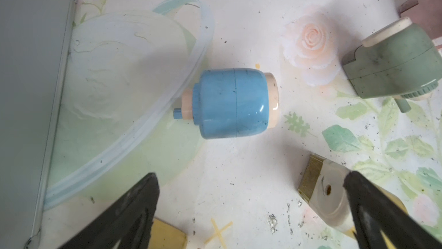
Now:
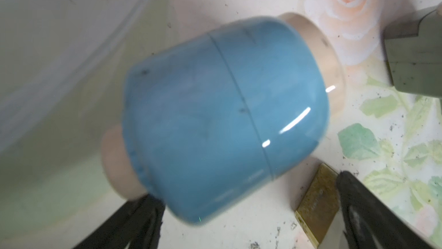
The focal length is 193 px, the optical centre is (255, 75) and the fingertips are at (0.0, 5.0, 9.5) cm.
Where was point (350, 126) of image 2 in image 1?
[331, 127]
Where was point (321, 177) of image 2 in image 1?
[312, 161]
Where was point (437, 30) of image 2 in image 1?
[362, 55]
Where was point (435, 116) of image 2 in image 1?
[406, 116]
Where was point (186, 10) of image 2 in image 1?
[217, 66]
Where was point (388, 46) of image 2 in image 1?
[345, 69]
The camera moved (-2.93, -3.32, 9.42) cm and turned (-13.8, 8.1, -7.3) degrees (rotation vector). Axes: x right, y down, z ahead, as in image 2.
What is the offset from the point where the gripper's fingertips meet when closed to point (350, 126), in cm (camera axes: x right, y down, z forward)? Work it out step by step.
In image 1: (331, 127)
Lens distortion: small
Corrected for the turn = (331, 127) rotated by (13.8, -8.1, 7.3) degrees = (295, 85)
Shift in x = 295 − 350 = -55 px
Pixels from centre = 295 − 255 = 40 px
Depth = (focal length × move right − pixels from centre × move ahead) / shift = (193 × (-2.93) − 40 × 9.42) / (-55) = (-565.49 − 376.8) / (-55) = -942.29 / (-55) = 17.1 cm
Right of the camera ≈ 8.5 cm
Down from the camera ≈ 4.2 cm
Offset = (right, down, depth) − fingertips = (8.5, 4.2, 17.1) − (0.0, 5.0, 9.5) = (8.5, -0.8, 7.6) cm
Would the fingertips close on that exact spot? no
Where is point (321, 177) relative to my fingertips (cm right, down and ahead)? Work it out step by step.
In image 1: (312, 161)
Lens distortion: small
Corrected for the turn = (312, 161) rotated by (13.8, -8.1, 7.3) degrees = (273, 112)
Shift in y = 112 − 177 = -65 px
Pixels from centre = 112 − 75 = 37 px
Depth = (focal length × move down − pixels from centre × move ahead) / shift = (193 × (-3.32) − 37 × 9.42) / (-65) = (-640.76 − 348.54) / (-65) = -989.3 / (-65) = 15.2 cm
Right of the camera ≈ 5.3 cm
Down from the camera ≈ 7.5 cm
Offset = (right, down, depth) − fingertips = (5.3, 7.5, 15.2) − (0.0, 5.0, 9.5) = (5.3, 2.5, 5.7) cm
Would the fingertips close on that exact spot? no
